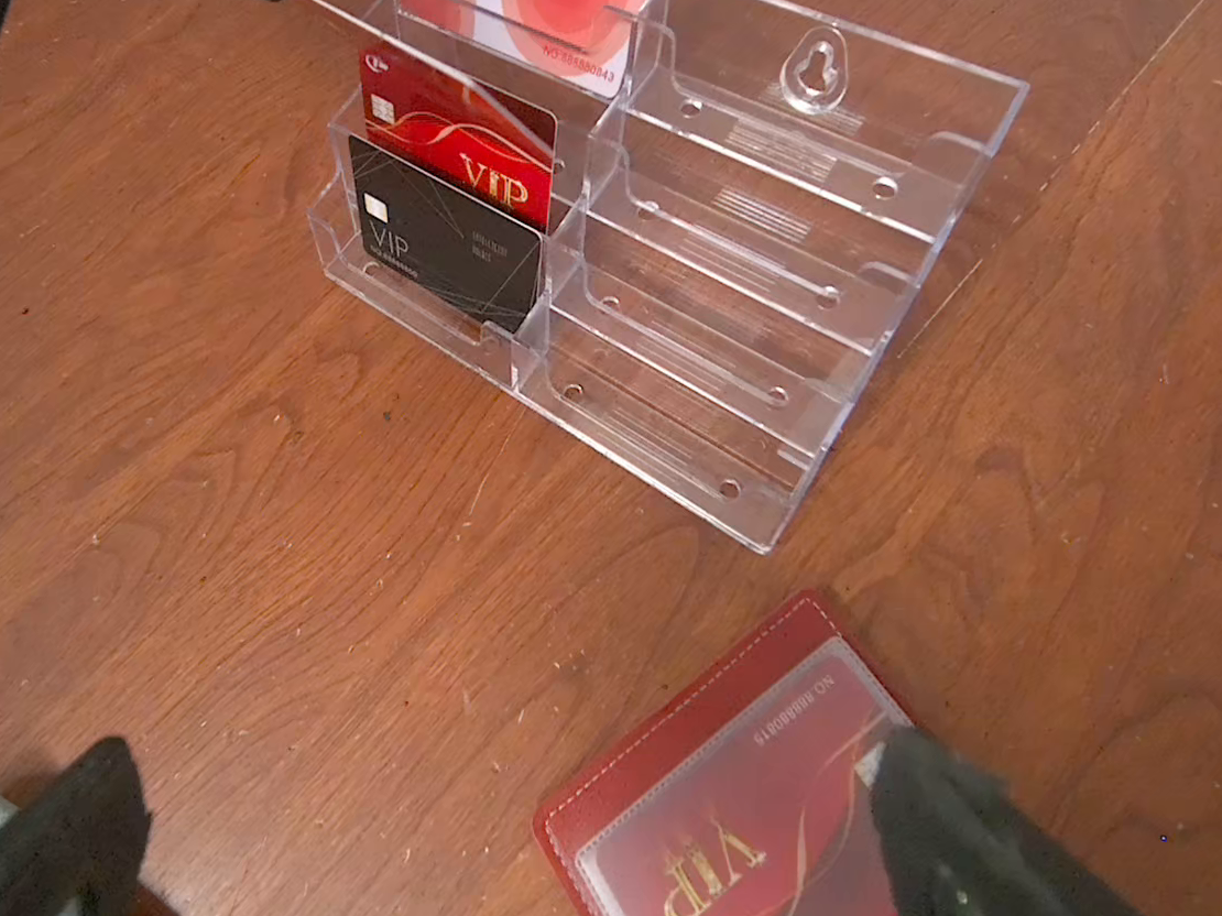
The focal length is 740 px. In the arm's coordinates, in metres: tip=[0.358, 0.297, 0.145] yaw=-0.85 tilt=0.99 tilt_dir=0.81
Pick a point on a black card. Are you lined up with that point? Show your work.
Black card: pixel (436, 231)
Spot straight below the gripper: (564, 784)
Offset right in the picture ≈ -0.037 m
Offset up in the picture ≈ 0.168 m
Picture right, in the arm's axes = (cos(yaw), sin(yaw)) = (cos(-0.85), sin(-0.85)) = (0.660, -0.751)
Picture up, in the arm's axes = (-sin(yaw), cos(yaw)) = (0.751, 0.660)
Move = offset right * picture right + offset up * picture up = -0.037 * (0.660, -0.751) + 0.168 * (0.751, 0.660) = (0.102, 0.139) m
New position = tip + move = (0.358, 0.297) + (0.102, 0.139) = (0.460, 0.436) m
Length of the move = sqrt(0.102^2 + 0.139^2) = 0.172 m
Lined up (within 0.02 m)? 0.172 >= 0.02, so no
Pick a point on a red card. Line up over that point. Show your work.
Red card: pixel (429, 116)
Spot straight below the gripper: (564, 784)
Offset right in the picture ≈ -0.035 m
Offset up in the picture ≈ 0.198 m
Picture right, in the arm's axes = (cos(yaw), sin(yaw)) = (cos(-0.85), sin(-0.85)) = (0.660, -0.751)
Picture up, in the arm's axes = (-sin(yaw), cos(yaw)) = (0.751, 0.660)
Move = offset right * picture right + offset up * picture up = -0.035 * (0.660, -0.751) + 0.198 * (0.751, 0.660) = (0.126, 0.157) m
New position = tip + move = (0.358, 0.297) + (0.126, 0.157) = (0.484, 0.454) m
Length of the move = sqrt(0.126^2 + 0.157^2) = 0.201 m
Lined up to begin with (within 0.02 m)? 0.201 >= 0.02, so no
